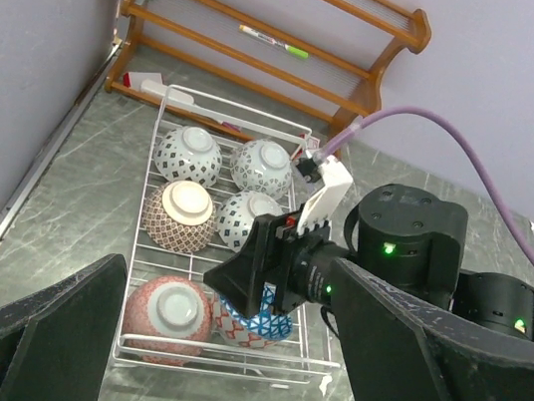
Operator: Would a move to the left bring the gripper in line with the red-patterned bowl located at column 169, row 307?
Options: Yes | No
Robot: Yes
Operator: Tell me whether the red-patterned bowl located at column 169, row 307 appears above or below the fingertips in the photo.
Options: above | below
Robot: below
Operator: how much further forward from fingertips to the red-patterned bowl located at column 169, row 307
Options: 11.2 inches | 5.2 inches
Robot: 5.2 inches
